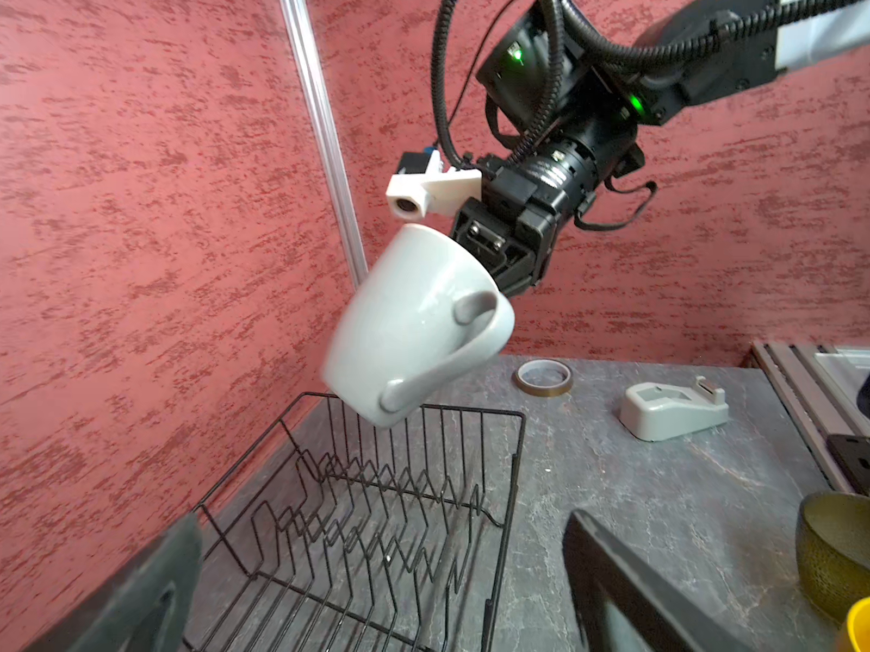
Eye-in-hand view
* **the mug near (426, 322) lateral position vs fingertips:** right 0.03 meters
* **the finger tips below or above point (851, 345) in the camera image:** below
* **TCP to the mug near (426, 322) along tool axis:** 0.12 meters
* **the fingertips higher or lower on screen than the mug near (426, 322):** lower
